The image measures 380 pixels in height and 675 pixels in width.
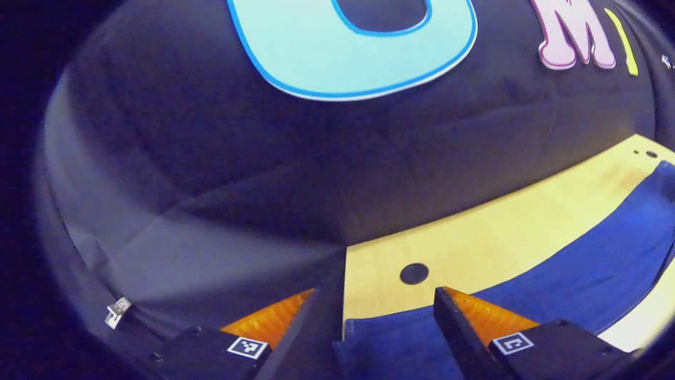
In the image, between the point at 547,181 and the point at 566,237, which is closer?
the point at 566,237

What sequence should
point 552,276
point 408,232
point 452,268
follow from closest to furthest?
point 552,276, point 452,268, point 408,232

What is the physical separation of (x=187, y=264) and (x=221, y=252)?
0.265 feet

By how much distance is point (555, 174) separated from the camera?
1.074ft

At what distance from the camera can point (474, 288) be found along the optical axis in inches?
9.72

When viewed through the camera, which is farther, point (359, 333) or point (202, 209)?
point (202, 209)

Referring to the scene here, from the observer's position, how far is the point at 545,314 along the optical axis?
0.475 ft

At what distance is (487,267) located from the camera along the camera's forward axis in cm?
26.4

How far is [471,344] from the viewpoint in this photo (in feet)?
0.21

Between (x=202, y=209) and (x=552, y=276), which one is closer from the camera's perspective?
(x=552, y=276)

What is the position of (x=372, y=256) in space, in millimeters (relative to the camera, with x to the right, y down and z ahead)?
(61, 139, 401)

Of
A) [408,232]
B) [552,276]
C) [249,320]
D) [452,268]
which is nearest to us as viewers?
[249,320]

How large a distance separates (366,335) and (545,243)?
308mm

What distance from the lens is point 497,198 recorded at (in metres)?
0.37

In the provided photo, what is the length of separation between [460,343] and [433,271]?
10.17 inches

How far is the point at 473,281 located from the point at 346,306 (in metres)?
0.20

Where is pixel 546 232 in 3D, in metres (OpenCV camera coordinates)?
(0.326, 0.080, 0.246)

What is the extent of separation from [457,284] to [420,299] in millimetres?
58

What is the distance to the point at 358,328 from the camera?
27.0cm

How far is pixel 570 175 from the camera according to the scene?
301 mm

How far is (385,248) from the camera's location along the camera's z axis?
40.5cm

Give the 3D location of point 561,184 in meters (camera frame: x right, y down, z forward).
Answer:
(0.449, -0.011, 0.300)

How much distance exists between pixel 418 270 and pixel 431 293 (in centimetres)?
5.7
